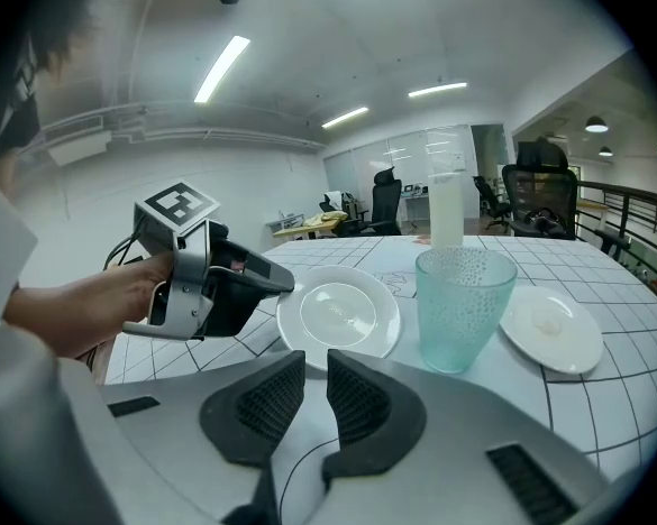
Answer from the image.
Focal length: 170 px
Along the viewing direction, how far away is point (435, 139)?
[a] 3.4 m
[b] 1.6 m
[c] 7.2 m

[a] 3.4 m

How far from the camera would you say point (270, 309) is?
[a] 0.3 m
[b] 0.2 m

[a] 0.3 m

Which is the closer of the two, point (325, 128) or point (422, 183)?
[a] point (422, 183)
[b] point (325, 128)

[a] point (422, 183)

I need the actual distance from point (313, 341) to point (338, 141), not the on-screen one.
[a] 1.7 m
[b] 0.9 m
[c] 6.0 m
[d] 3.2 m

[c] 6.0 m

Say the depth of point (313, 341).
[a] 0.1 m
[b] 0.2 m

[b] 0.2 m

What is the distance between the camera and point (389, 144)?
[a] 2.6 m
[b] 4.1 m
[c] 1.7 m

[b] 4.1 m

